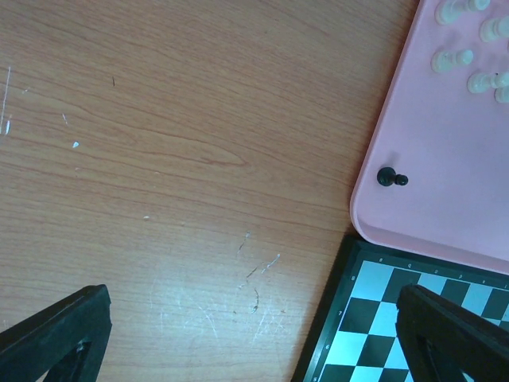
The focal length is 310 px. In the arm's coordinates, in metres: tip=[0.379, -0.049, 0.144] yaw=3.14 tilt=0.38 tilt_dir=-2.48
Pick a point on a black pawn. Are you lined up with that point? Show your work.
Black pawn: at (387, 177)
Going straight down, the gripper lands at: (197, 205)
Offset right in the picture: about 0.149 m
Offset up in the picture: about 0.015 m
Picture right, in the arm's axes = (cos(yaw), sin(yaw)) = (cos(3.14), sin(3.14)) = (-1.000, 0.002)
Picture up, in the arm's axes = (-sin(yaw), cos(yaw)) = (-0.002, -1.000)
Move = offset right * picture right + offset up * picture up = 0.149 * (-1.000, 0.002) + 0.015 * (-0.002, -1.000) = (-0.149, -0.015) m
Target = tip + move = (0.379, -0.049) + (-0.149, -0.015) = (0.230, -0.064) m
Length of the move = sqrt((-0.149)^2 + (-0.015)^2) = 0.150 m
Lined up (within 0.02 m)? 0.150 >= 0.02, so no
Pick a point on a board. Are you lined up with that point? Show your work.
Board: at (352, 344)
Going straight down, the gripper lands at: (197, 205)
Offset right in the picture: about 0.125 m
Offset up in the picture: about -0.129 m
Picture right, in the arm's axes = (cos(yaw), sin(yaw)) = (cos(3.14), sin(3.14)) = (-1.000, 0.002)
Picture up, in the arm's axes = (-sin(yaw), cos(yaw)) = (-0.002, -1.000)
Move = offset right * picture right + offset up * picture up = 0.125 * (-1.000, 0.002) + (-0.129) * (-0.002, -1.000) = (-0.125, 0.129) m
Target = tip + move = (0.379, -0.049) + (-0.125, 0.129) = (0.254, 0.080) m
Length of the move = sqrt((-0.125)^2 + 0.129^2) = 0.180 m
Lined up (within 0.02 m)? 0.180 >= 0.02, so no
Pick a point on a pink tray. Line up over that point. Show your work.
Pink tray: at (442, 135)
Going straight down, the gripper lands at: (197, 205)
Offset right in the picture: about 0.207 m
Offset up in the picture: about 0.047 m
Picture right, in the arm's axes = (cos(yaw), sin(yaw)) = (cos(3.14), sin(3.14)) = (-1.000, 0.002)
Picture up, in the arm's axes = (-sin(yaw), cos(yaw)) = (-0.002, -1.000)
Move = offset right * picture right + offset up * picture up = 0.207 * (-1.000, 0.002) + 0.047 * (-0.002, -1.000) = (-0.207, -0.047) m
Target = tip + move = (0.379, -0.049) + (-0.207, -0.047) = (0.172, -0.096) m
Length of the move = sqrt((-0.207)^2 + (-0.047)^2) = 0.212 m
Lined up before the move (within 0.02 m)? 0.212 >= 0.02, so no
